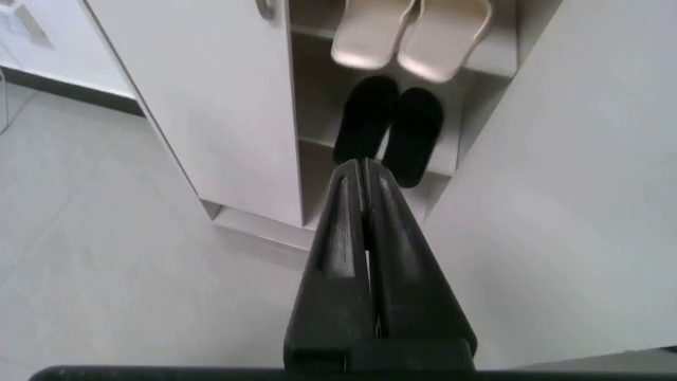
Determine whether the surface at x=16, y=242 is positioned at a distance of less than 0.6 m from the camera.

No.

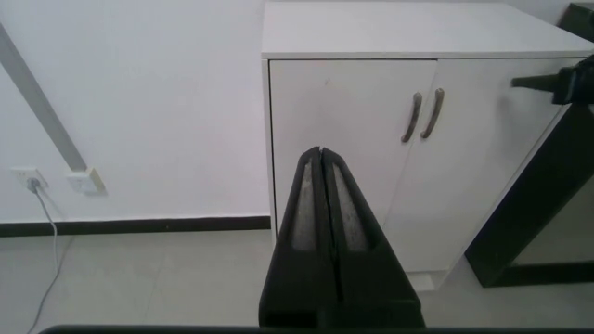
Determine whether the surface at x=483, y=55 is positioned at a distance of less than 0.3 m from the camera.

No.

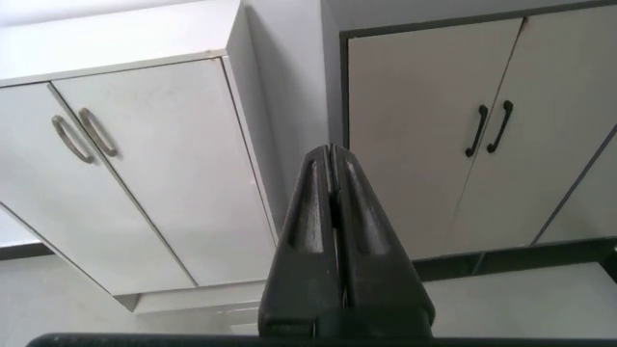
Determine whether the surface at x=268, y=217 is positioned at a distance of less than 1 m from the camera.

Yes.

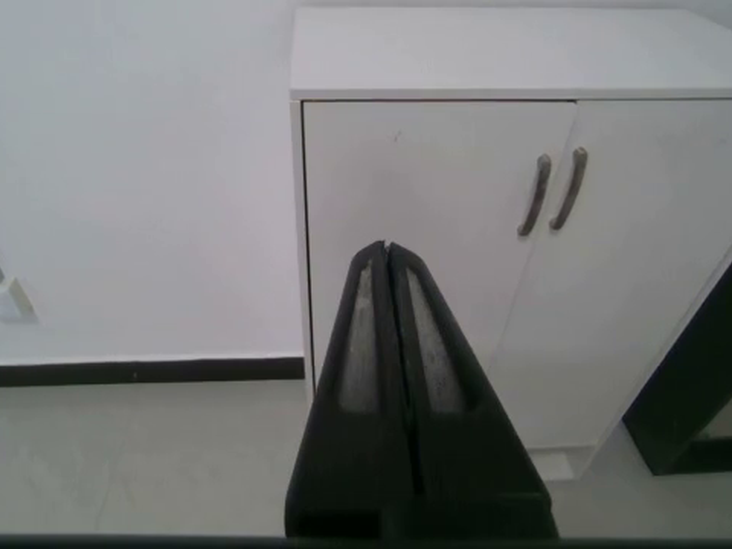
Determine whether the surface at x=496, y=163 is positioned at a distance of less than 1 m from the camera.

Yes.

